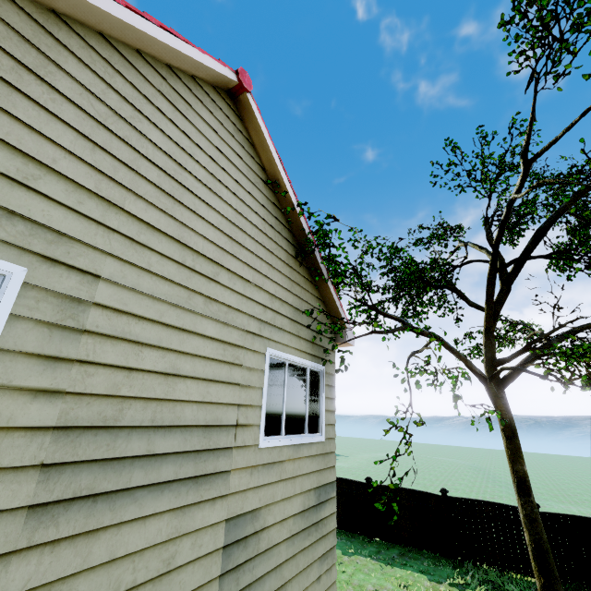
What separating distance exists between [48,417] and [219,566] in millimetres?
2514

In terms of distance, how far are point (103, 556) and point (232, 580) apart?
1.73 metres

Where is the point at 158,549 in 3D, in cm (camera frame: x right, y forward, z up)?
(-127, 273, -235)

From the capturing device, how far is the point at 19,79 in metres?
2.40

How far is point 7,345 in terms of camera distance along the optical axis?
209cm

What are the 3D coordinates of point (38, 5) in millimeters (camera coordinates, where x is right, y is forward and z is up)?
(-2278, 2617, 2572)

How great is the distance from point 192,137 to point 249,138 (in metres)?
1.44

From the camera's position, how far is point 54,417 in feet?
7.35

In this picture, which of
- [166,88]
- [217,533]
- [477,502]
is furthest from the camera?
[477,502]

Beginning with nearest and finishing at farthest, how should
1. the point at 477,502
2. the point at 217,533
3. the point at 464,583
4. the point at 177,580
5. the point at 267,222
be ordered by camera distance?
the point at 177,580 < the point at 217,533 < the point at 267,222 < the point at 464,583 < the point at 477,502

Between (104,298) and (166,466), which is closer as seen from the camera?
(104,298)

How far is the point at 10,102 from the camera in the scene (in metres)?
2.33

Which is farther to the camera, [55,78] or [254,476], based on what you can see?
[254,476]

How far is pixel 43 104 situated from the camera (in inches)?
99.0

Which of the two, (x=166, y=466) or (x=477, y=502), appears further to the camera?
(x=477, y=502)

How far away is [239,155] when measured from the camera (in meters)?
4.79

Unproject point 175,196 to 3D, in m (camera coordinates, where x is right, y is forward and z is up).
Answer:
(-1.44, 3.55, 1.19)

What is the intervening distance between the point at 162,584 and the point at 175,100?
531 cm

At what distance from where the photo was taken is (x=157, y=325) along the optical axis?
310 cm

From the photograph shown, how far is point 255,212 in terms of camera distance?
16.1 ft

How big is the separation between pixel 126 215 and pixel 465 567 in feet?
45.8

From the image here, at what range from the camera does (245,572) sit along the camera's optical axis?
3.53 meters

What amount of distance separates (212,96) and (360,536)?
50.0 ft
